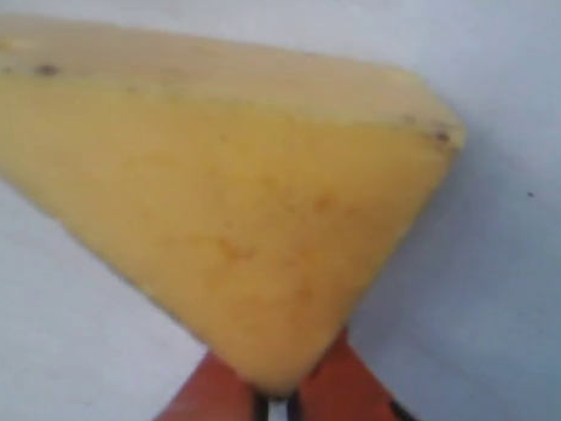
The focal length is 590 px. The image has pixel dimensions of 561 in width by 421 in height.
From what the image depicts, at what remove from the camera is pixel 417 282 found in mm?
112

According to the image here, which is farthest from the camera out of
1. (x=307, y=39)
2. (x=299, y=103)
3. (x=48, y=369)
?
(x=48, y=369)

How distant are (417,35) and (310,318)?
0.046 metres

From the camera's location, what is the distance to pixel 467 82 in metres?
0.096

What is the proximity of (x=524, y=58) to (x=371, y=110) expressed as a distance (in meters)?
0.041

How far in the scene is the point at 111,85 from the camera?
0.064m

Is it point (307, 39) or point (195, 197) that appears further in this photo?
point (307, 39)

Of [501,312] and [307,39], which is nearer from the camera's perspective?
[307,39]

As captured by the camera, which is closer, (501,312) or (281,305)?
(281,305)

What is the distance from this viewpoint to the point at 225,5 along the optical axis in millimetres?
87

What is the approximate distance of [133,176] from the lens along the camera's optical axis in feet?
0.226

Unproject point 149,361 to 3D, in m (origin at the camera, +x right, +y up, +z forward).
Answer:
(-0.025, -0.028, 0.114)

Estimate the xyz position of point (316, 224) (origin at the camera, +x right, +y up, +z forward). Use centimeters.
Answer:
(0.4, -0.2, 7.3)

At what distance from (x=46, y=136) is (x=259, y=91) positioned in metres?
0.025

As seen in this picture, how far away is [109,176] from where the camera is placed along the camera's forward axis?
0.069 metres

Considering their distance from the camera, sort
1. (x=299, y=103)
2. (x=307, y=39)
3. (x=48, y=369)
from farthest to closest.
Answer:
(x=48, y=369), (x=307, y=39), (x=299, y=103)

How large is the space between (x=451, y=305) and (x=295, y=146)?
0.062 meters

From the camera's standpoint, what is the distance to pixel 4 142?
0.068 m

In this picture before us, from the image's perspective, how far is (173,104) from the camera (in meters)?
0.065

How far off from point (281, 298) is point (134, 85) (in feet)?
0.108

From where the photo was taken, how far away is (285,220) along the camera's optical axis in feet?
0.236

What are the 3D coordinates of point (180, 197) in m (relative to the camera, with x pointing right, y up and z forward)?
(-0.012, 0.002, 0.070)
